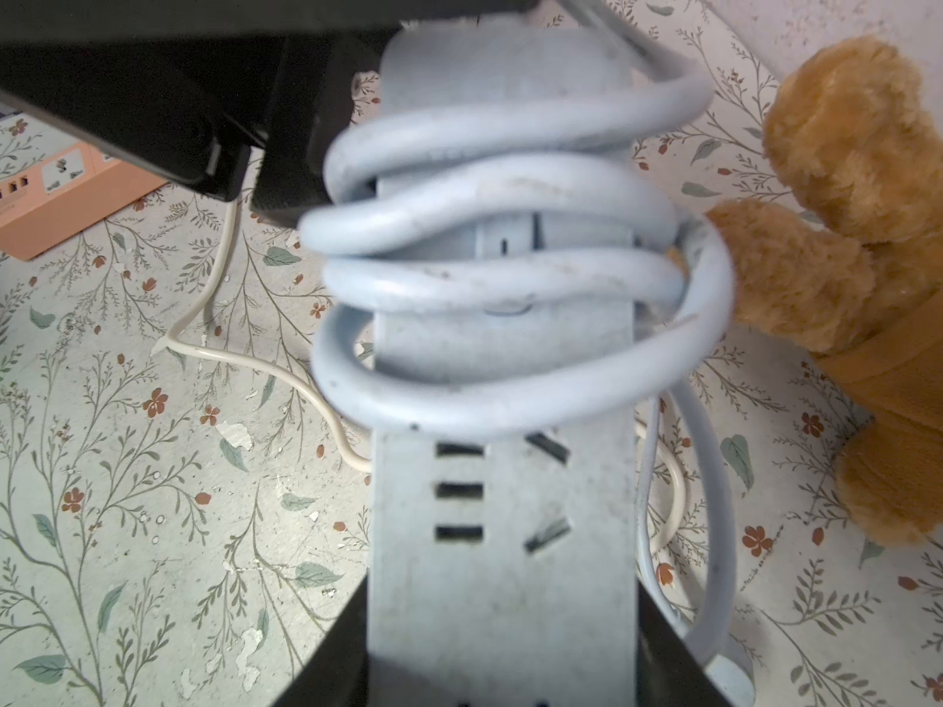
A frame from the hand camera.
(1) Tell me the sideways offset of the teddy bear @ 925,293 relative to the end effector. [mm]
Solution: Right: 221 millimetres.
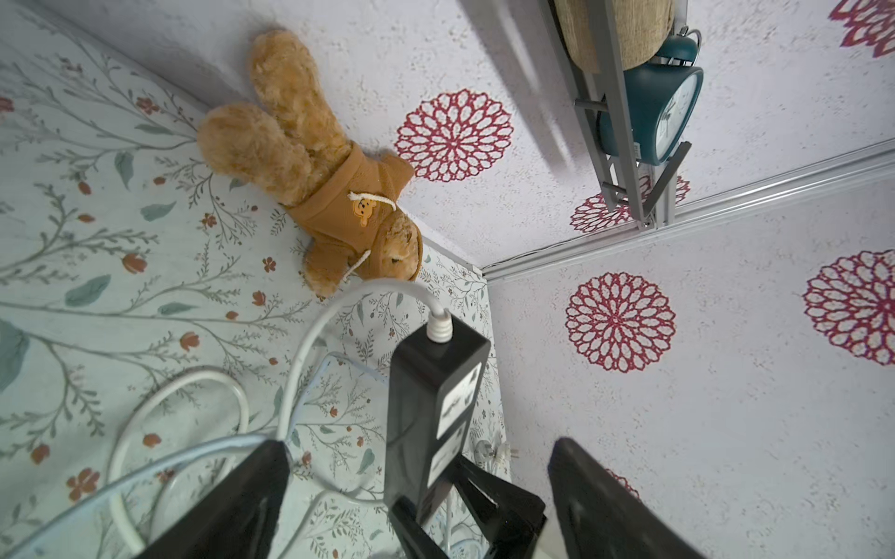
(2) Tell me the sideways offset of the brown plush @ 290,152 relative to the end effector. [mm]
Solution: Left: 128 millimetres.
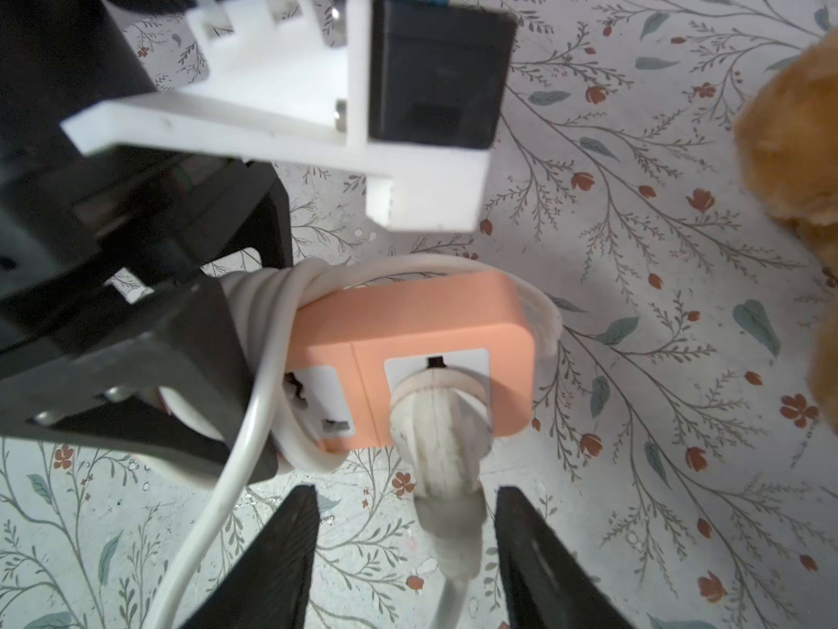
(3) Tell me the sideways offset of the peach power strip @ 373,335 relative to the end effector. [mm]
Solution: Left: 11 millimetres.
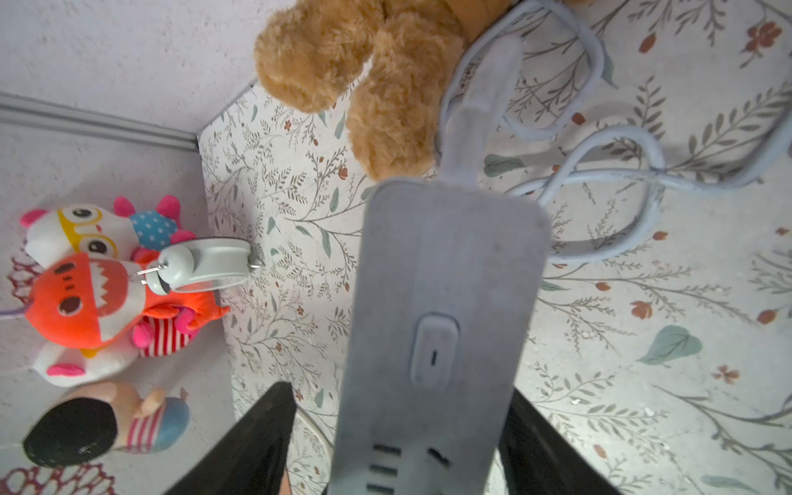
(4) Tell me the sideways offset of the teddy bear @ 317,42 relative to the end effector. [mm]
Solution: Left: 58 millimetres.
